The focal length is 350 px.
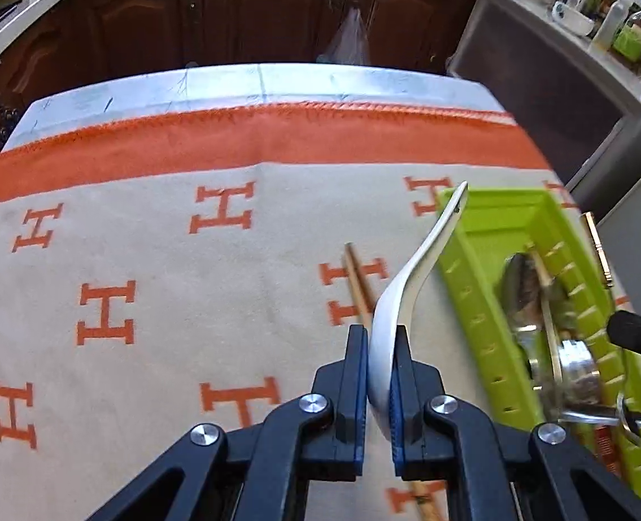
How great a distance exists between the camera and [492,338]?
0.182 metres

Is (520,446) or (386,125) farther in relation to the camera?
(386,125)

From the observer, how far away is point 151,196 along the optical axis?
0.820 feet

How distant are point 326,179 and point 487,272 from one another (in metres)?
0.148

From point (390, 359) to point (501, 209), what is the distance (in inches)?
8.14

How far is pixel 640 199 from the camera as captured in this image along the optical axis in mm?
423

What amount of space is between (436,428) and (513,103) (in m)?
0.862

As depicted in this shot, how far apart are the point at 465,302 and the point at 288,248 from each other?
12.4 centimetres

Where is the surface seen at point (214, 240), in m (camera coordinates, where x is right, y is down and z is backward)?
(-0.074, -0.013, -0.236)

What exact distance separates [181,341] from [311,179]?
0.521 feet

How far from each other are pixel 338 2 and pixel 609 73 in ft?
2.167

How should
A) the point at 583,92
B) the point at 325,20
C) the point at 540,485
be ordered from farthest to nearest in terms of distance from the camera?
the point at 325,20 > the point at 583,92 > the point at 540,485

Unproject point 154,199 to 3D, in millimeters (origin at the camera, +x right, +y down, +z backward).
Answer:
(-132, -46, -249)

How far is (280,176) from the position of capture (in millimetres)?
273

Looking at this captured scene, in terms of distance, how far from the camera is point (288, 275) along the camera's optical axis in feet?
0.749

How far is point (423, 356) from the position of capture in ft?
0.680

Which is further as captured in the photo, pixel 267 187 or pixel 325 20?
pixel 325 20

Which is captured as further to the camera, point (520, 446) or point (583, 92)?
point (583, 92)

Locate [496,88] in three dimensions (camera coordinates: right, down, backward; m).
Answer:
(0.439, -0.443, -0.730)

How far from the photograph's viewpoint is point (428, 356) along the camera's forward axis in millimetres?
207

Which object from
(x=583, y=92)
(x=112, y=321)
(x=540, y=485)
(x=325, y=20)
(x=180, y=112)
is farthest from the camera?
(x=325, y=20)

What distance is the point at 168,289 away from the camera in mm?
213

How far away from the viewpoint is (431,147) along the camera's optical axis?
320 millimetres
